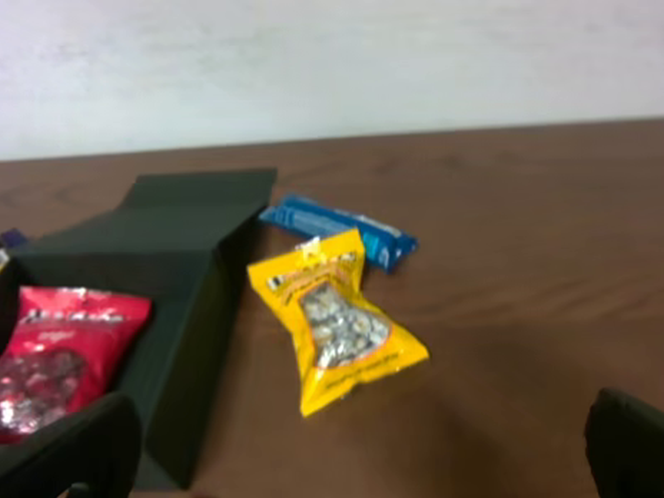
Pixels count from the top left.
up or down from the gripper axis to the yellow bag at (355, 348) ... Down
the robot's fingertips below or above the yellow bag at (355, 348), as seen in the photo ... Below
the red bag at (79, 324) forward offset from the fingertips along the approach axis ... 0.275 metres
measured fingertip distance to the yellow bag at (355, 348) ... 0.288 metres
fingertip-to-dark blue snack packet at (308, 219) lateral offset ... Left 0.057 metres
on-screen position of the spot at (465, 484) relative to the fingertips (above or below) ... Below
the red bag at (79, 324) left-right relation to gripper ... Left
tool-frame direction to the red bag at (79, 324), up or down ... Down
